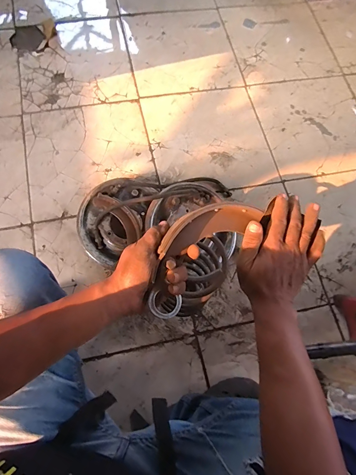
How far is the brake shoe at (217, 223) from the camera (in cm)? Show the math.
Edge pixels: (158, 246), (264, 212)
True size across the line of sight ~ 15.1 cm
Size in pixels = sqrt((264 - 158)**2 + (246 - 212)**2) = 111 px
Focal length ~ 290 px
Depth = focal length * true size / size in pixels = 290 * 15.1 / 111 = 39.5 cm
